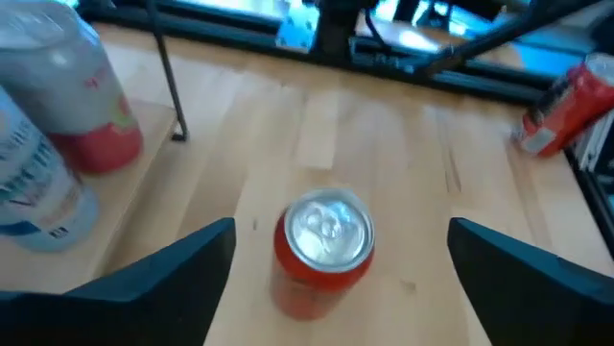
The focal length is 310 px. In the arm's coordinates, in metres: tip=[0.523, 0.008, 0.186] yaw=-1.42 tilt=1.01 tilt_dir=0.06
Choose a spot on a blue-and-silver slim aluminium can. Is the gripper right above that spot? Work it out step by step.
Blue-and-silver slim aluminium can: at (48, 205)
Where the gripper would land: (290, 335)
Gap right in the picture ~ -0.167 m
Gap up in the picture ~ 0.053 m
Picture right, in the arm's axes = (cos(yaw), sin(yaw)) = (cos(-1.42), sin(-1.42)) = (0.150, -0.989)
Picture up, in the arm's axes = (-sin(yaw), cos(yaw)) = (0.989, 0.150)
Move = gap right * picture right + gap up * picture up = -0.167 * (0.150, -0.989) + 0.053 * (0.989, 0.150) = (0.027, 0.173) m
Goal = tip + move = (0.523, 0.008) + (0.027, 0.173) = (0.550, 0.181) m
Distance to move = sqrt(0.027**2 + 0.173**2) = 0.175 m
Lined up (within 0.02 m)? 0.175 >= 0.02, so no
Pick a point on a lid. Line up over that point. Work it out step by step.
Lid: at (329, 224)
Where the gripper would land: (290, 335)
Gap right in the picture ~ 0.011 m
Gap up in the picture ~ 0.041 m
Picture right, in the arm's axes = (cos(yaw), sin(yaw)) = (cos(-1.42), sin(-1.42)) = (0.150, -0.989)
Picture up, in the arm's axes = (-sin(yaw), cos(yaw)) = (0.989, 0.150)
Move = gap right * picture right + gap up * picture up = 0.011 * (0.150, -0.989) + 0.041 * (0.989, 0.150) = (0.042, -0.005) m
Goal = tip + move = (0.523, 0.008) + (0.042, -0.005) = (0.565, 0.003) m
Distance to move = sqrt(0.042**2 + (-0.005)**2) = 0.042 m
Lined up already (within 0.02 m)? 0.042 >= 0.02, so no
